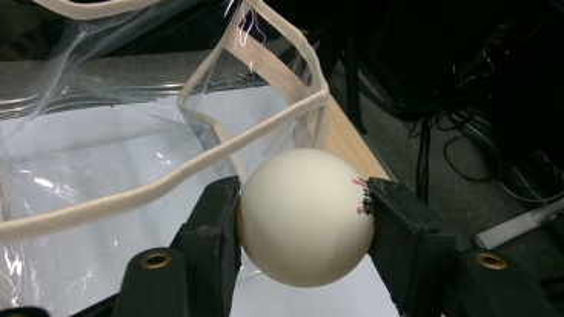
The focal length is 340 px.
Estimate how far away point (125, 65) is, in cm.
34.2
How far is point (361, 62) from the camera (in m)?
1.585
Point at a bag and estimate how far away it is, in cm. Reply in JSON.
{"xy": [96, 137], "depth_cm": 38.8}
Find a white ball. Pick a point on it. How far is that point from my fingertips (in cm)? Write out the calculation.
Where the fingertips would meet: at (302, 203), depth ≈ 11.2 cm
White ball: at (305, 214), depth ≈ 8.4 cm
Forward = object depth − fingertip depth = 8.4 − 11.2 = -2.8 cm
Right of the fingertips ≈ -0.2 cm
Down from the fingertips ≈ 0.1 cm
Straight-line distance = √(forward² + right² + down²) = √((-2.8)² + (-0.2)² + 0.1²) = 2.8 cm
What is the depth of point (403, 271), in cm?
7.6
